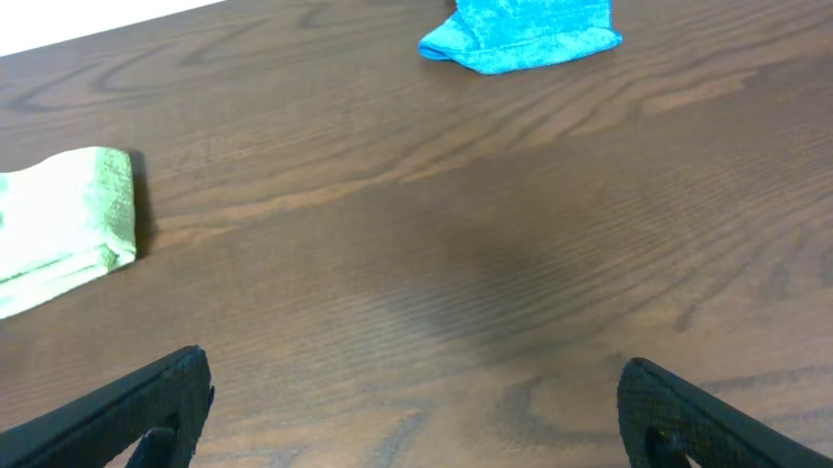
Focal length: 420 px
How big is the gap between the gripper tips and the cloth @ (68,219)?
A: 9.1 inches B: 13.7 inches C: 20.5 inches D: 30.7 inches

B

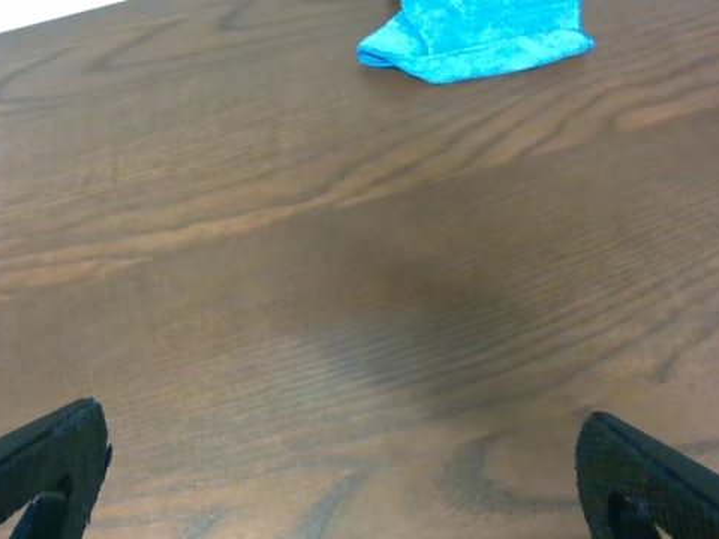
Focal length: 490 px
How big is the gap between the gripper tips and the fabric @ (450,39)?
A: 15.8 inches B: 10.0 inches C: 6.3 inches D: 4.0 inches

A

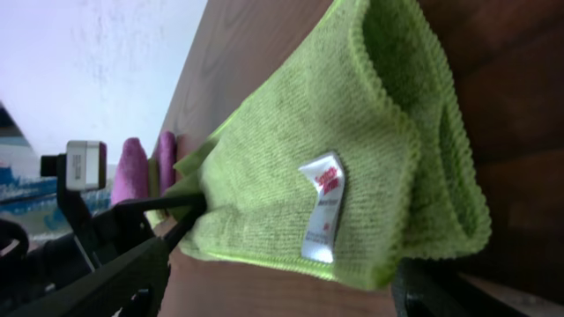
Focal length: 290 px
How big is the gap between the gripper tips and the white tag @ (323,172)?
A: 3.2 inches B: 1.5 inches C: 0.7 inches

B

